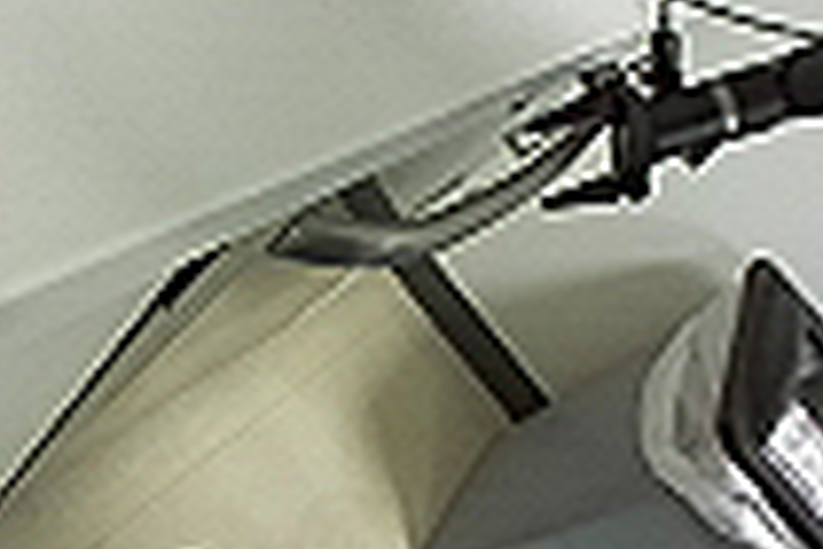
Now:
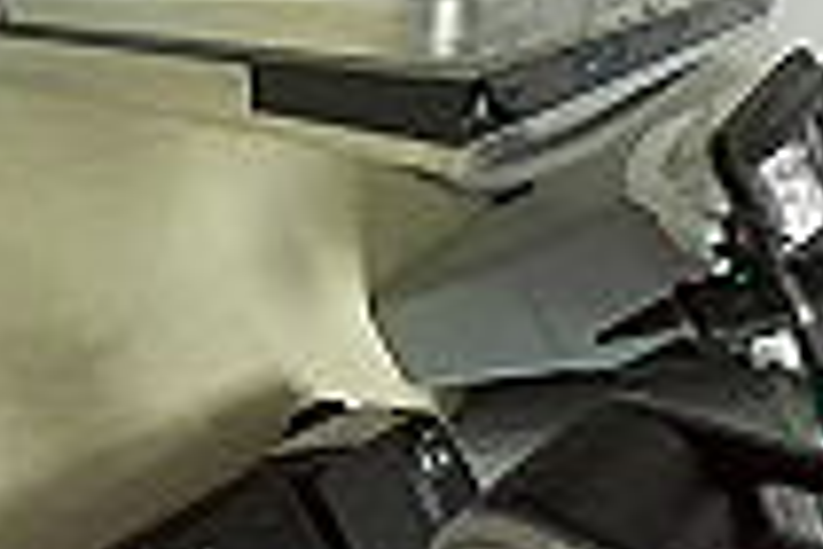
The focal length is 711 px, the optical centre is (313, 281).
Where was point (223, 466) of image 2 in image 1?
out of view
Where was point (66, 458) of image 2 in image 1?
out of view
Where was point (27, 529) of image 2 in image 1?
out of view
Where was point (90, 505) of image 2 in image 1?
out of view
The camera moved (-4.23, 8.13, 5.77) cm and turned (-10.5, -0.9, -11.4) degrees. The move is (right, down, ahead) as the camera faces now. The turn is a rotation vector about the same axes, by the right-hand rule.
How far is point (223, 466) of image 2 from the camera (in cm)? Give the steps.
Same point in image 1: out of view, so can't triangulate
Estimated depth ≈ 103.7 cm
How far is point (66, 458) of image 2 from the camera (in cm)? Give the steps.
Same point in image 1: out of view, so can't triangulate
Estimated depth ≈ 90.6 cm
